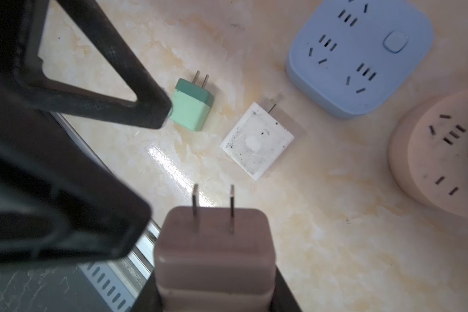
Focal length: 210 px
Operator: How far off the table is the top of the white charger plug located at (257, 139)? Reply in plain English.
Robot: Its top is 3.1 cm up.
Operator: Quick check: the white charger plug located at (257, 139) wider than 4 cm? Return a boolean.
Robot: True
